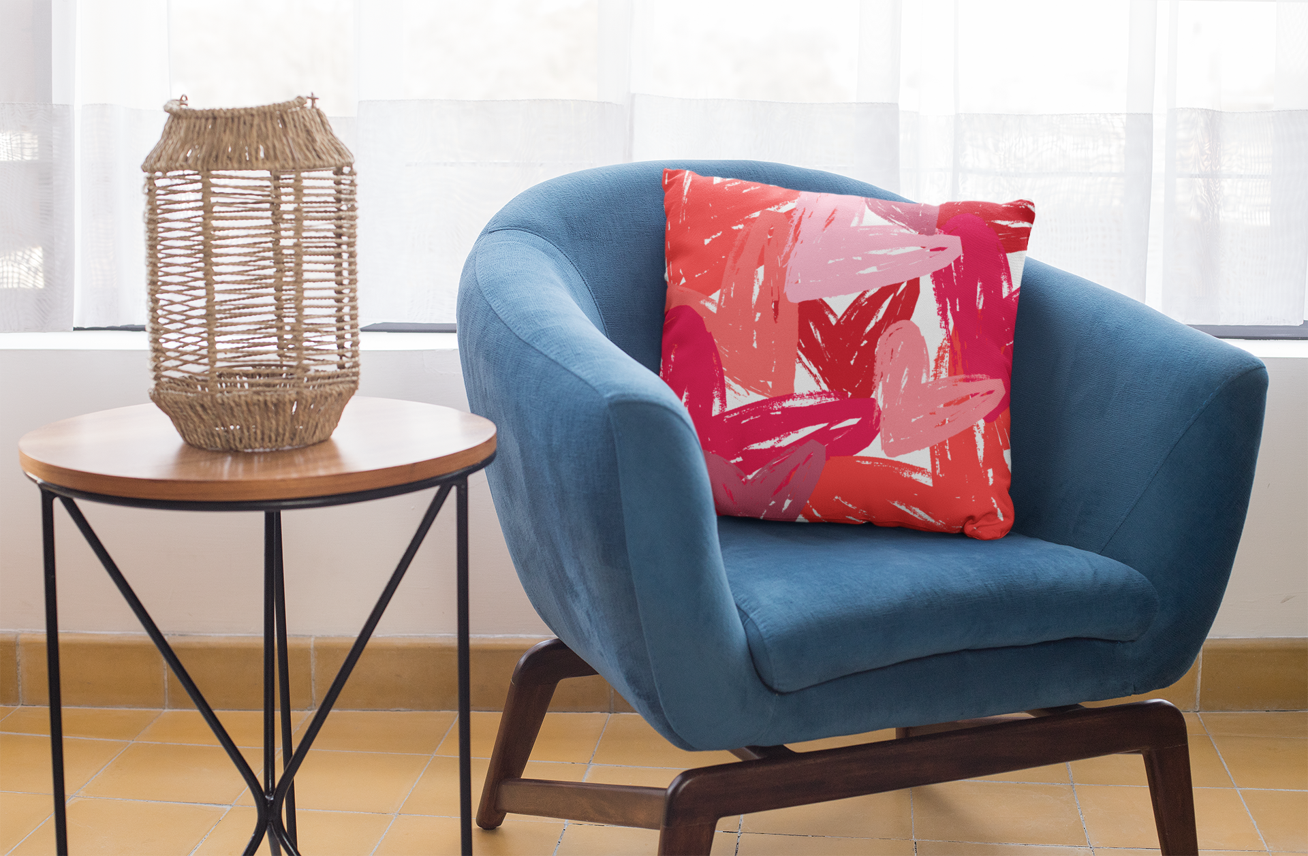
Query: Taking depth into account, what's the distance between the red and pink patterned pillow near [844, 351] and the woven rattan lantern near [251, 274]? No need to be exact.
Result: roughly 78 centimetres
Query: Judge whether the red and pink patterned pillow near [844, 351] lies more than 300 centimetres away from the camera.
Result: no
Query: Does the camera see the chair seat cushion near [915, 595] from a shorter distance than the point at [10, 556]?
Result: yes
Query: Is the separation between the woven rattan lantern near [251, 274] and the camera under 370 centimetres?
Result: yes
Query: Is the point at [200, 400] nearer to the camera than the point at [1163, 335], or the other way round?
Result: the point at [200, 400]
